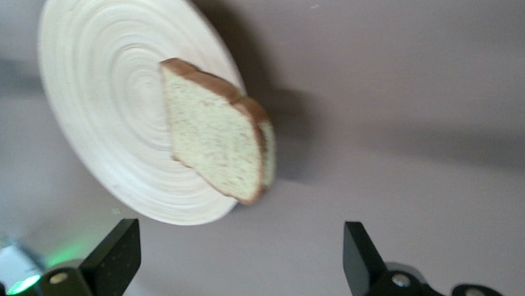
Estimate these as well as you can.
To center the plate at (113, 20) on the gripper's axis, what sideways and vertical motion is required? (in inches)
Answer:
Shift 5.8 in to the left and 4.8 in up.
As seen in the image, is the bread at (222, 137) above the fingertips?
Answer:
Yes.
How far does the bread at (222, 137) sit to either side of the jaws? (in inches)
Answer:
1.0 in to the left, more or less.
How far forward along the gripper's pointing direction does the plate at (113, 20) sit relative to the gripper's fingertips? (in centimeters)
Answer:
About 21.0 cm, forward only.
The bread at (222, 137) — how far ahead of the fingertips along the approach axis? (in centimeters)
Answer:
The bread at (222, 137): 13.5 cm.
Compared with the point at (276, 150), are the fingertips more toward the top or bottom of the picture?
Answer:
The fingertips are nearer the bottom of the picture than the point at (276, 150).
